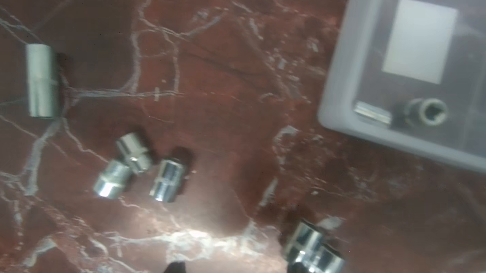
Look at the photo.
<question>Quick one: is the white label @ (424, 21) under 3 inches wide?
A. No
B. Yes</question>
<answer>B.</answer>
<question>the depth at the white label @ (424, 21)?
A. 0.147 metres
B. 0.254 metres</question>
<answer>A.</answer>
